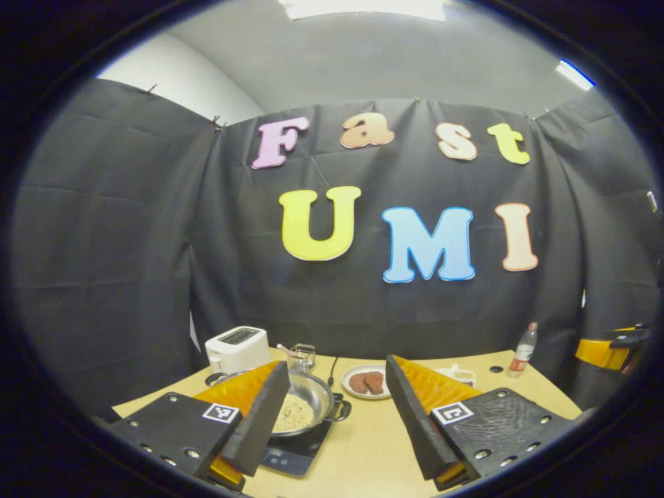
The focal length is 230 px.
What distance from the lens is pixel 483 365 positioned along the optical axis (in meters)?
0.583

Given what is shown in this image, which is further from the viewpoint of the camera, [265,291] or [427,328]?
[265,291]

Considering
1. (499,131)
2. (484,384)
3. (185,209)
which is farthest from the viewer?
(185,209)

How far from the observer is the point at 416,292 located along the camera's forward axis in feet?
2.633

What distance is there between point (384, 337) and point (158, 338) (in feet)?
3.545

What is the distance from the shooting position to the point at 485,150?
2.462ft

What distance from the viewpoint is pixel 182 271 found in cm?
105.6

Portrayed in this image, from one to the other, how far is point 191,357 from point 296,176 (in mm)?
1216

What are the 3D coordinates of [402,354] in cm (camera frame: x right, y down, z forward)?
(29.5, 50.1, 79.5)

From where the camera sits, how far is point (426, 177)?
814mm

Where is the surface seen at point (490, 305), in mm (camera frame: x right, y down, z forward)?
(661, 264, 721)

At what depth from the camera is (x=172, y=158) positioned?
1044mm

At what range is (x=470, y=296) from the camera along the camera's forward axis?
747 mm

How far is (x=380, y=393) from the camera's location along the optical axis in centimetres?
50.4

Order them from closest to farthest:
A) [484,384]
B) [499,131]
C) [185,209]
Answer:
[484,384]
[499,131]
[185,209]

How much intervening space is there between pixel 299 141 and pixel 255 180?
301mm

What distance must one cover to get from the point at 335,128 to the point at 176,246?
3.686 feet

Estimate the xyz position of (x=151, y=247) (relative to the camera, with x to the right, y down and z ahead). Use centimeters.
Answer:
(-97.7, -1.4, 90.4)

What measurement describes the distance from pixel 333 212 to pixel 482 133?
88.3 cm

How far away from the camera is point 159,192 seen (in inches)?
38.69

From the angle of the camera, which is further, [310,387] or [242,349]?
[242,349]

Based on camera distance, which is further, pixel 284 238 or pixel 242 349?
pixel 284 238

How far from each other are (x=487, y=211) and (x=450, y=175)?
237 mm
